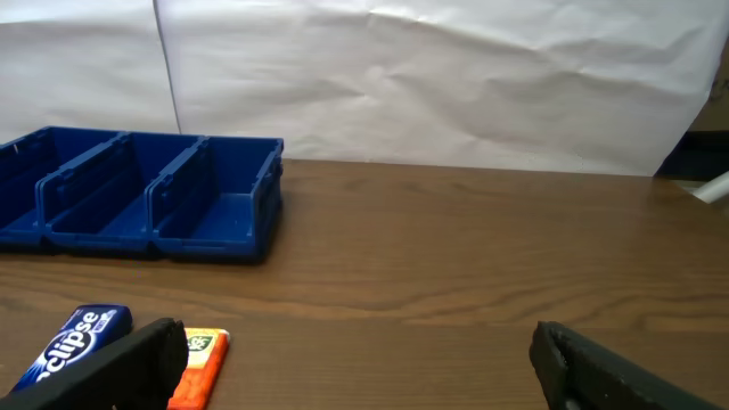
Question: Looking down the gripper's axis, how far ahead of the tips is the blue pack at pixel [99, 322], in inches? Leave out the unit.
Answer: 4.9

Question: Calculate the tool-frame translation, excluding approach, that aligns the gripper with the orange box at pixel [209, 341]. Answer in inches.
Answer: left: 4.6, then down: 5.6

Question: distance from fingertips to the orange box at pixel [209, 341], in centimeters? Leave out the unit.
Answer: 22.0

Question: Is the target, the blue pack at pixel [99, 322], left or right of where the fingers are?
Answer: left

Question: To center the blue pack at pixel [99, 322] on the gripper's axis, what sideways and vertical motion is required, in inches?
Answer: left: 7.7, then down: 5.1

